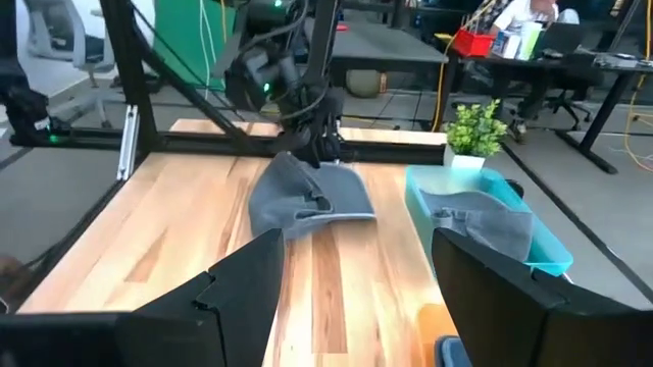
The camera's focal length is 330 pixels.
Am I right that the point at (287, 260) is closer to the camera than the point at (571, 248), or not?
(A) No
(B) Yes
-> B
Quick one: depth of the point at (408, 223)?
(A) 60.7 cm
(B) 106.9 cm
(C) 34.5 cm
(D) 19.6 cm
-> A
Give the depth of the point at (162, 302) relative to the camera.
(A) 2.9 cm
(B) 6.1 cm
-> B
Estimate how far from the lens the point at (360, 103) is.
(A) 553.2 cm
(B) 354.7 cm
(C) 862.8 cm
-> B
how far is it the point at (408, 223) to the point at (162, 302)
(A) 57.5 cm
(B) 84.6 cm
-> A
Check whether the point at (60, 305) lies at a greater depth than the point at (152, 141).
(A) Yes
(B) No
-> B
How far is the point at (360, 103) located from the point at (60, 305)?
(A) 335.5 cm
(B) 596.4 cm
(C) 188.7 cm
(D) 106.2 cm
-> A
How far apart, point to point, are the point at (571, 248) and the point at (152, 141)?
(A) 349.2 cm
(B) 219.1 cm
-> B
